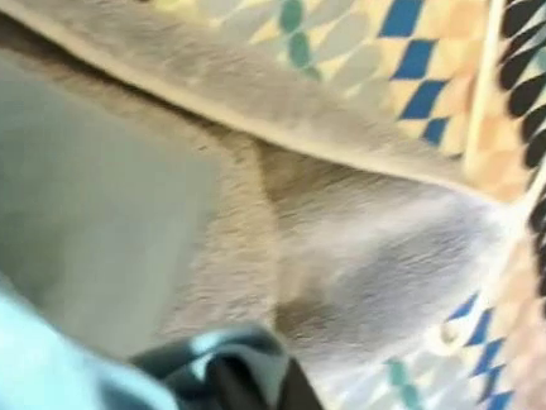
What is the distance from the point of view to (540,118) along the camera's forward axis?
25.50 inches

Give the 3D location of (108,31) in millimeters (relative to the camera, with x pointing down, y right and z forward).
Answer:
(-66, -63, 356)

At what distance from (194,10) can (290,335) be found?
0.166m

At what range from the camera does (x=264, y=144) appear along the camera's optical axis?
0.440 meters

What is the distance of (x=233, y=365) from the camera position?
16.2 centimetres

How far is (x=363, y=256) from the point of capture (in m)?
0.492

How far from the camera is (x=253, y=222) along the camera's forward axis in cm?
38.5

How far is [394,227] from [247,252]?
0.119 metres

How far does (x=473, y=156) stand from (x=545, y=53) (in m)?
0.083

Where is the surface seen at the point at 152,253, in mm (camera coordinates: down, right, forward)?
(18, -44, 339)

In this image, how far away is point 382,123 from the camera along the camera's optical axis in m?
0.450

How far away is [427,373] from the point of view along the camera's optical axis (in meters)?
0.627

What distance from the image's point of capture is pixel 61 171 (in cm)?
31.0

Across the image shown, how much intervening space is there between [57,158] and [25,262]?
3.7cm

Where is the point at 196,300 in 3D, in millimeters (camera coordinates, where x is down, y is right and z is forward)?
(39, -31, 379)

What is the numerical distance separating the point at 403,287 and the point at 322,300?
4.1 cm

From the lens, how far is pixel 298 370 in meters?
0.161

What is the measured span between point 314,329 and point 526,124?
237 millimetres
